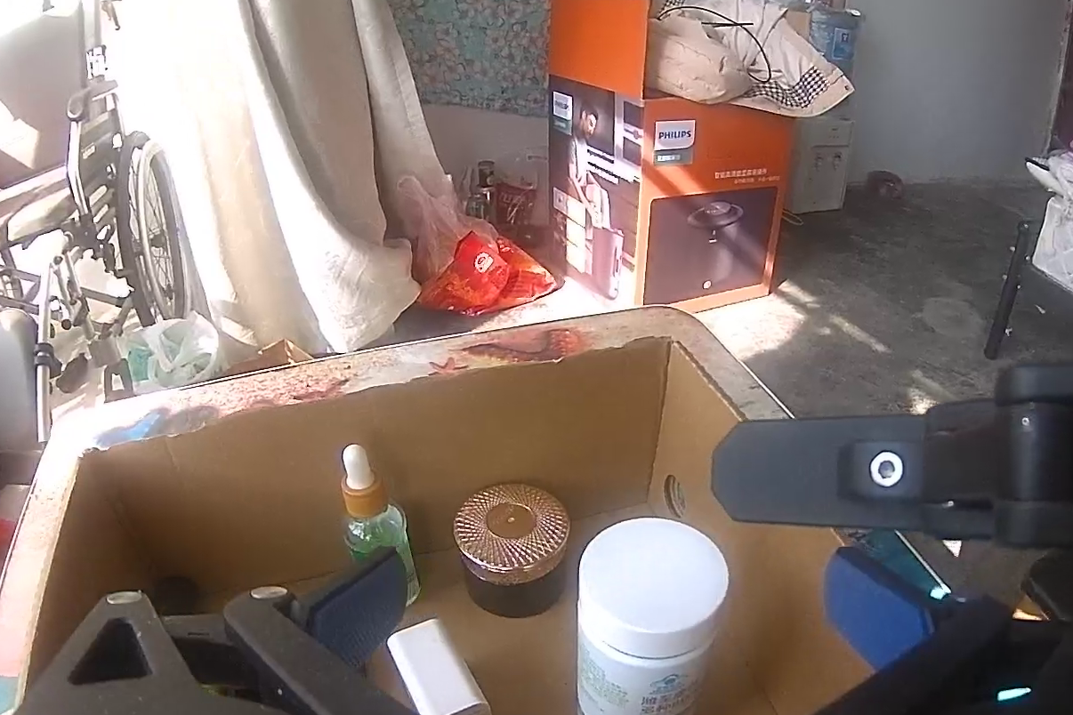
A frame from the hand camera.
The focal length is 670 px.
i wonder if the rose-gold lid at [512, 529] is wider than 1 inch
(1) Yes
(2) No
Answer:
1
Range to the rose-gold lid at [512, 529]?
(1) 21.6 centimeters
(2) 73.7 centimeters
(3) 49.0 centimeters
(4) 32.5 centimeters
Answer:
4
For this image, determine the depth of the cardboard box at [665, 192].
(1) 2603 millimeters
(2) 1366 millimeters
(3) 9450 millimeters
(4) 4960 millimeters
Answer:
2
